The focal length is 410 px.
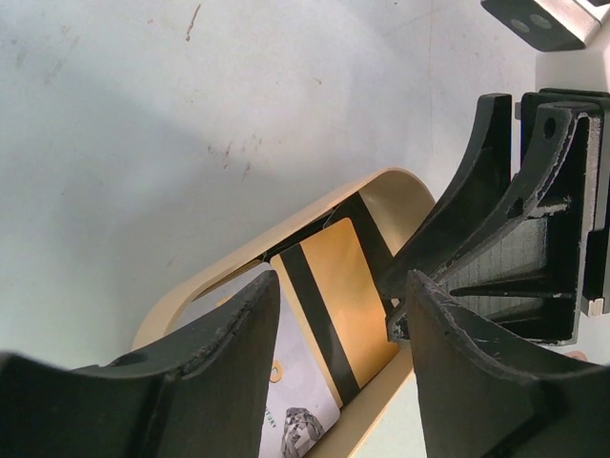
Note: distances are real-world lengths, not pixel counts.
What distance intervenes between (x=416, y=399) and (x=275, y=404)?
0.134 m

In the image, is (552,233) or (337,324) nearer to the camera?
(552,233)

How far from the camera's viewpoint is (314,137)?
258 mm

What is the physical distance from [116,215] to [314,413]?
125 millimetres

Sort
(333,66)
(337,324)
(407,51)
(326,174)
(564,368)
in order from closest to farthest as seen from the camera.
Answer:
(564,368), (337,324), (326,174), (333,66), (407,51)

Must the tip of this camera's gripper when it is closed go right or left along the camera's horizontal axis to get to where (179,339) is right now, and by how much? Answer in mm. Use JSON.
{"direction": "left", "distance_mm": 40}

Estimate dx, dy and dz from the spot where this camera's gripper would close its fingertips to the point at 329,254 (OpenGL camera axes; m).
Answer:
(0.000, 0.005, -0.066)

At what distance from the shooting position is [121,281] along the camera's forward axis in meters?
0.179

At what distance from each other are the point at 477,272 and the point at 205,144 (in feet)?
0.476

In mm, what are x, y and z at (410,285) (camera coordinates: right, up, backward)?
(34, -18, -130)

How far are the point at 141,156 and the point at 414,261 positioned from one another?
140 millimetres

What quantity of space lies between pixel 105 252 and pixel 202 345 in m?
0.114

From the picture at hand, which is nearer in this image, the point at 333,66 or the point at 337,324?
the point at 337,324

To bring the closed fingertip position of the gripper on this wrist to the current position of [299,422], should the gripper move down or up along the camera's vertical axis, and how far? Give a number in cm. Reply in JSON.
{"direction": "down", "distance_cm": 6.9}

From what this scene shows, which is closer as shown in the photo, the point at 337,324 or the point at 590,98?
the point at 590,98

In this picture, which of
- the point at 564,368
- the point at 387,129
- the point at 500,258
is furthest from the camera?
the point at 387,129

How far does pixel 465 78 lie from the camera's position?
39.2 centimetres

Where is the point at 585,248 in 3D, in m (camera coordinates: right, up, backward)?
(0.118, -0.008, -0.160)

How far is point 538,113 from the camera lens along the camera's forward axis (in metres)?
0.149

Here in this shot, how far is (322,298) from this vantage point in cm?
20.7

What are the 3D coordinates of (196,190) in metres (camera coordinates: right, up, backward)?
(-0.052, 0.019, -0.206)

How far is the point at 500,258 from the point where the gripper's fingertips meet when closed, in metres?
0.073

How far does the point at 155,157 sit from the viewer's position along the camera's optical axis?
0.647 ft

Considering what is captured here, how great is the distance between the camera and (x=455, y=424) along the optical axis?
7.7 cm

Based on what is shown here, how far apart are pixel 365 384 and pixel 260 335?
123 millimetres

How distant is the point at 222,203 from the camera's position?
0.699 feet

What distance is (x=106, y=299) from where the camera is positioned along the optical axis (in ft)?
0.574
